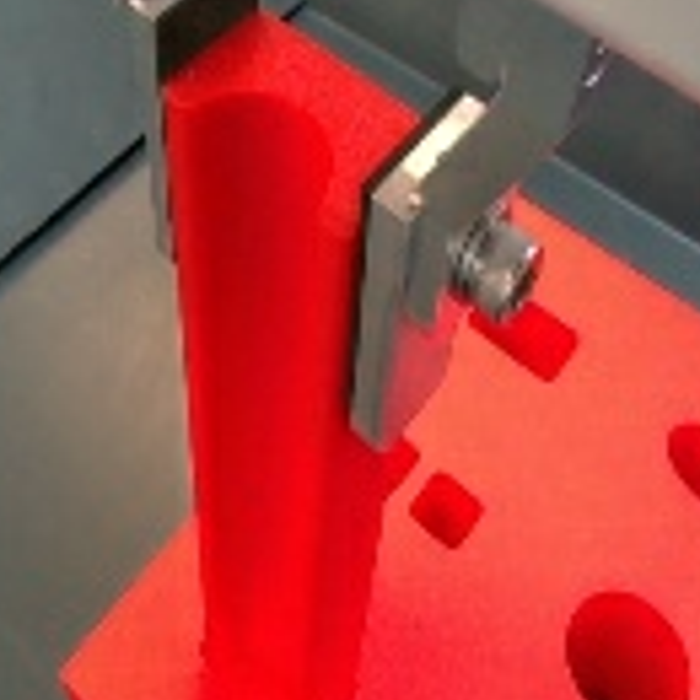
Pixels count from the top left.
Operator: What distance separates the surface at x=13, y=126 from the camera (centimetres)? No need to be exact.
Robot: Looks like 38 cm.
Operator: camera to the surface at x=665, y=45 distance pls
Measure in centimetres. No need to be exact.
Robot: About 8 cm.
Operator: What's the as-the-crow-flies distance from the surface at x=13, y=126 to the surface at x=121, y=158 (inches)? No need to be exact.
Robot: The distance is about 2 in.
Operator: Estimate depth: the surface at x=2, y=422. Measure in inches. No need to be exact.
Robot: Around 13 in.
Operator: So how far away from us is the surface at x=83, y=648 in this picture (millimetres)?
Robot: It's roughly 232 mm from the lens.
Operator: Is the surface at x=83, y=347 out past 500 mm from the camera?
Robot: nope
